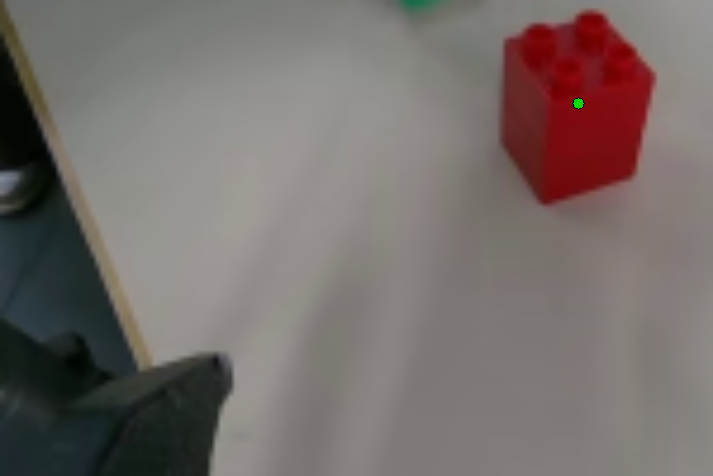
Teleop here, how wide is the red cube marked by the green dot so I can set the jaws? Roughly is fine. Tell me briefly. It's about 4 centimetres across.
